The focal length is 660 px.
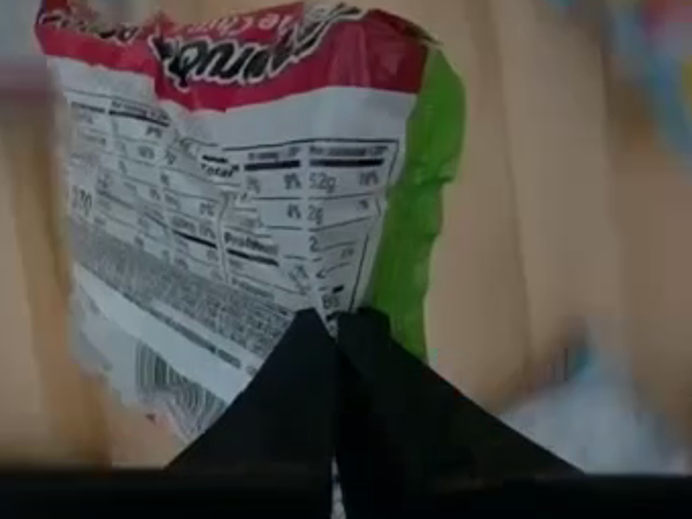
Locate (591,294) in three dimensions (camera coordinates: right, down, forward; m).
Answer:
(0.119, 0.017, 0.336)

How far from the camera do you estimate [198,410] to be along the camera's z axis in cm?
13.3

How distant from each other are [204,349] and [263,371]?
0.173ft

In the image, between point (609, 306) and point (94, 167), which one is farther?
point (609, 306)

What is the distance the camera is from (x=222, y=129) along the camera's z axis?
0.12m

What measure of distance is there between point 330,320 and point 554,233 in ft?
0.82

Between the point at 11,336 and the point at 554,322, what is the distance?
259mm

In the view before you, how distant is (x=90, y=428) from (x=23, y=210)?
0.11m

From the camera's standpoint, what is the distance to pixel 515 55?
1.052ft

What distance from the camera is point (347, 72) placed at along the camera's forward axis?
3.91 inches

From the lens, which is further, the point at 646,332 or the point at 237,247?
the point at 646,332

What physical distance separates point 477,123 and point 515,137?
0.80 inches

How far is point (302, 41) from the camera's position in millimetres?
103

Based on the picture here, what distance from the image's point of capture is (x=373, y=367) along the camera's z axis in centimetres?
8.3

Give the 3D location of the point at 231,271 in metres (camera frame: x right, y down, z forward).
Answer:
(-0.022, 0.002, 0.121)

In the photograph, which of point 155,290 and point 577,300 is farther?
point 577,300

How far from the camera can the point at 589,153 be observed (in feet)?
1.08

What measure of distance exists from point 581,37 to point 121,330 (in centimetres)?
27.0

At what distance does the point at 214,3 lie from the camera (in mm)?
296

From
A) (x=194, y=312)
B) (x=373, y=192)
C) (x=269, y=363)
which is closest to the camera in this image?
(x=269, y=363)

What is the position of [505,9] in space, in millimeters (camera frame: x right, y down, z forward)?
(75, -120, 318)

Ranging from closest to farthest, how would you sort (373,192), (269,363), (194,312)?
(269,363)
(373,192)
(194,312)

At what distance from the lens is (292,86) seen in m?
0.10
